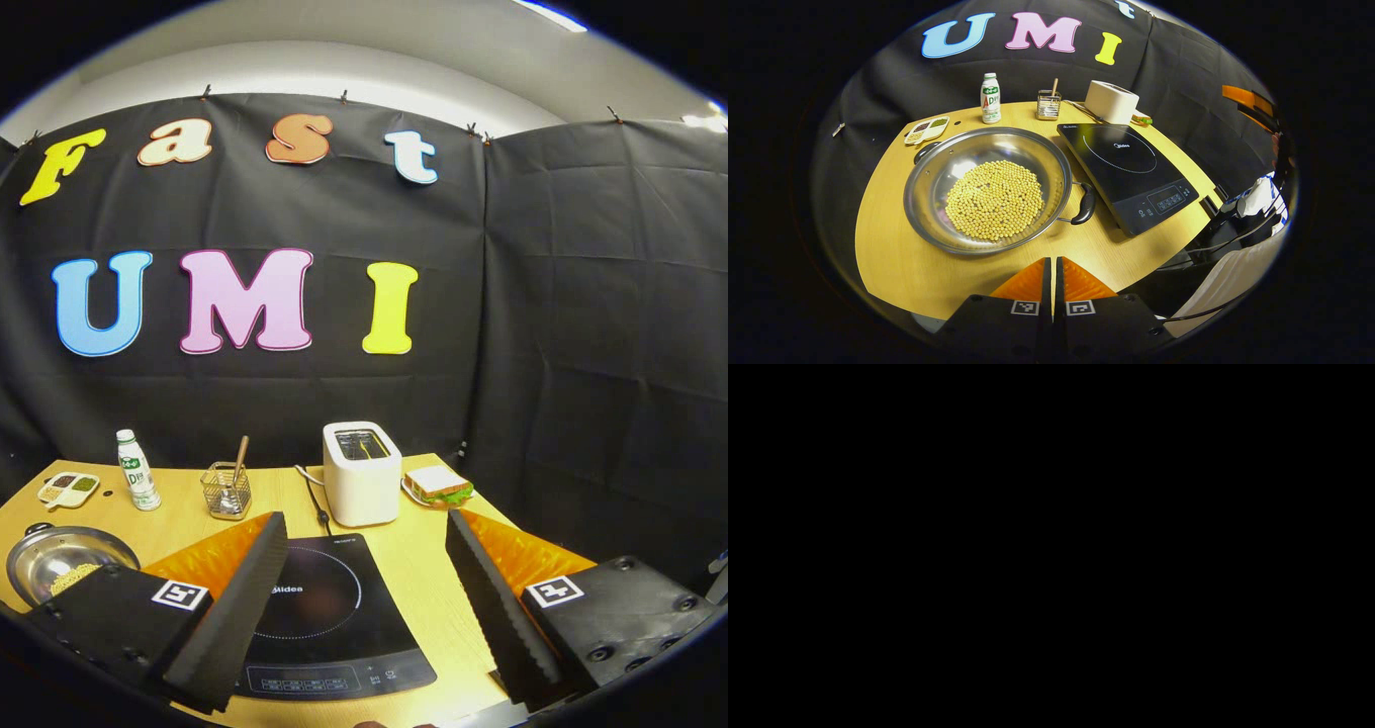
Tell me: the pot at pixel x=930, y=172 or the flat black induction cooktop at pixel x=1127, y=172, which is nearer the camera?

pot

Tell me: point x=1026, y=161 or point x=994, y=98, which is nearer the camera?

point x=1026, y=161

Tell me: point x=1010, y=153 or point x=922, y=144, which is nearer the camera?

point x=1010, y=153

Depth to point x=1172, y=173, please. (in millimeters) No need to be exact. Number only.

320

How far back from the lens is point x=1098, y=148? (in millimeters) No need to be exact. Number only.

353

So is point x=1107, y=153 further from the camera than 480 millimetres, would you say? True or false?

False

